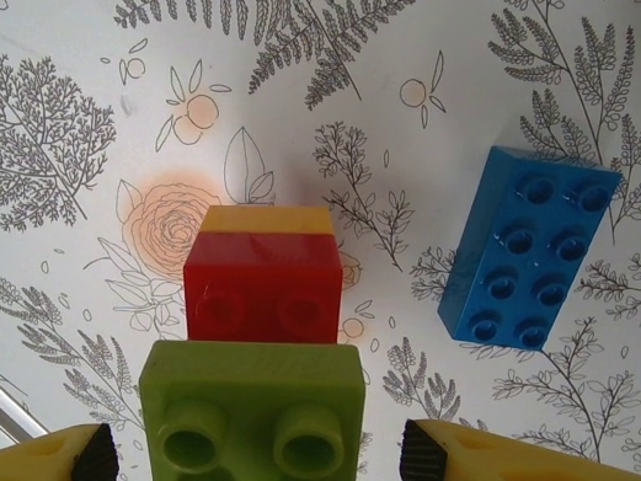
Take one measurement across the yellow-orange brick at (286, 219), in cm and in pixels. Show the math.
Physical size ~ 3.2 cm
Edges: (205, 217), (331, 221)
Size in the image = sqrt((331 - 205)**2 + (221 - 217)**2) = 126 px
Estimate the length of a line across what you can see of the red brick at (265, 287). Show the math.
Physical size ~ 3.1 cm
Edges: (184, 285), (339, 289)
Size in the image = sqrt((339 - 184)**2 + (289 - 285)**2) = 155 px
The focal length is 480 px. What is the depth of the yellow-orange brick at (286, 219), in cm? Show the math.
Distance from the camera = focal length * physical size / size in the image = 480 * 3.2 / 126 = 12.2 cm
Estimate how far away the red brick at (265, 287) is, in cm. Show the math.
Distance from the camera = focal length * physical size / size in the image = 480 * 3.1 / 155 = 9.6 cm
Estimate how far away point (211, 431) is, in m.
0.071
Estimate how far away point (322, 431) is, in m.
0.069
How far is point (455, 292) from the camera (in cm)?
16.7
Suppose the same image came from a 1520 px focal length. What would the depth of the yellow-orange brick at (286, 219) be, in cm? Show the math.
Distance from the camera = focal length * physical size / size in the image = 1520 * 3.2 / 126 = 38.6 cm
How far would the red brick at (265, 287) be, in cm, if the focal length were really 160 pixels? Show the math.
Distance from the camera = focal length * physical size / size in the image = 160 * 3.1 / 155 = 3.2 cm
